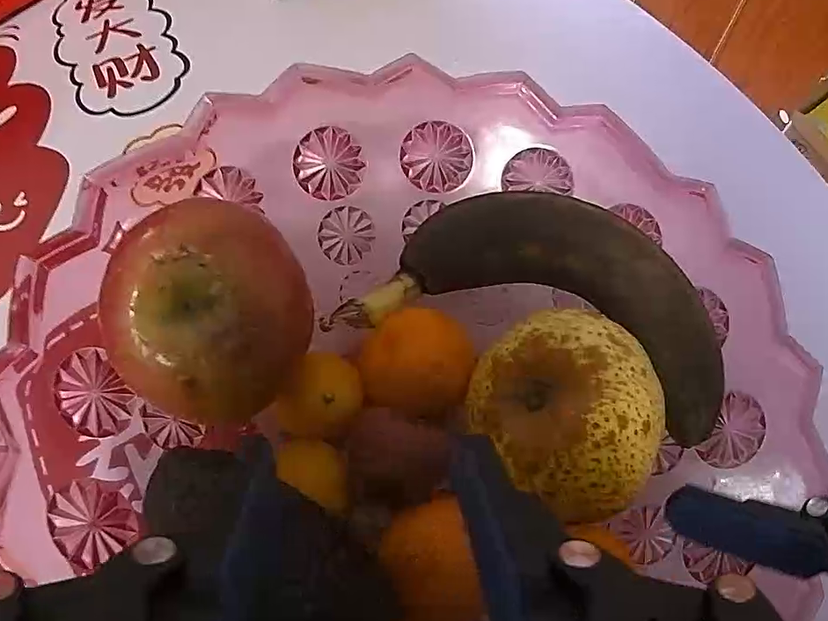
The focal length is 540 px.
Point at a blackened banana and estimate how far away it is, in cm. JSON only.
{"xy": [589, 281], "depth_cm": 17.5}
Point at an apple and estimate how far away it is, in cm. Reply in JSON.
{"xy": [208, 311], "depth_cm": 13.5}
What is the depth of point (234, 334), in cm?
13.6
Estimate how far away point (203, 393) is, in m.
0.14
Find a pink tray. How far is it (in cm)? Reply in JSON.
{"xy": [793, 352], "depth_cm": 14.7}
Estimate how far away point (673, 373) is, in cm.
15.6
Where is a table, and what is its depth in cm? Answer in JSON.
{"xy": [538, 9], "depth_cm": 35.0}
